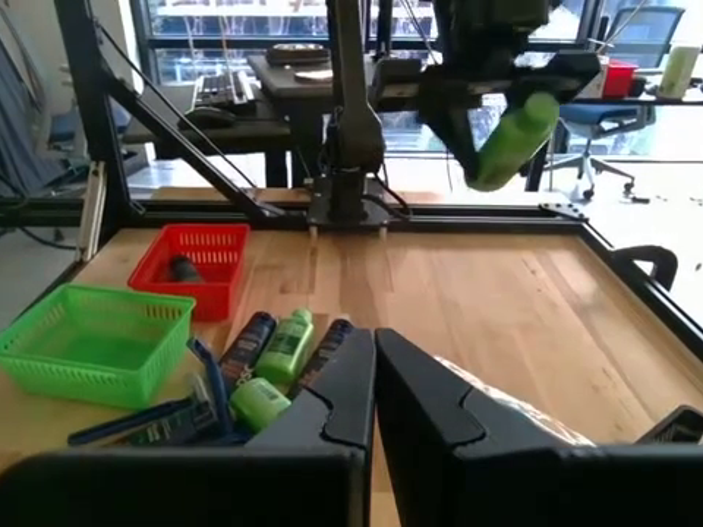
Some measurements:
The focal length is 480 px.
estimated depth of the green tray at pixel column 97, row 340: 0.490 metres
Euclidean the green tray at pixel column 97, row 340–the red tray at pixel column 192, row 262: 0.172 metres
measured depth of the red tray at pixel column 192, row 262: 0.631 metres
